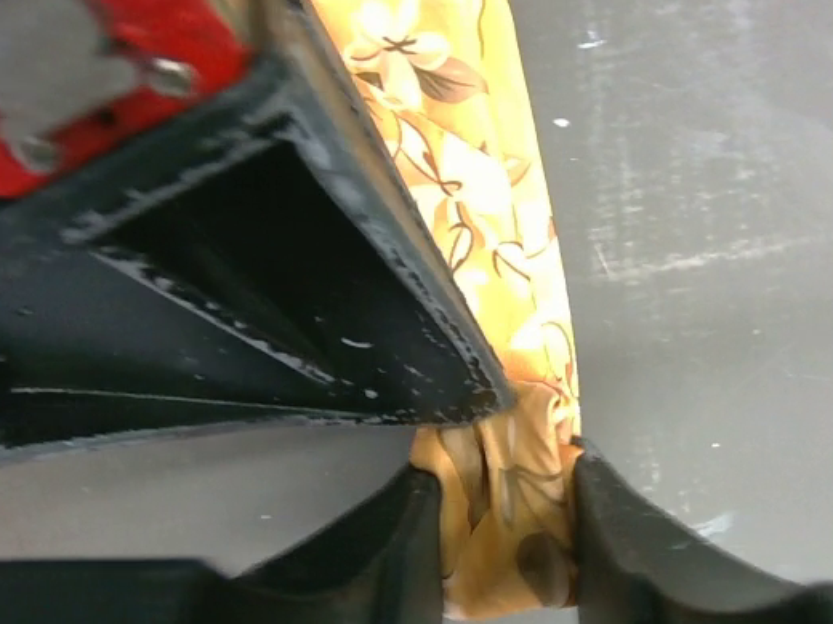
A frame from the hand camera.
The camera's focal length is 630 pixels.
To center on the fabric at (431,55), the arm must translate left.
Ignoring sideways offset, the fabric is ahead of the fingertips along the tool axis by 42 millimeters.
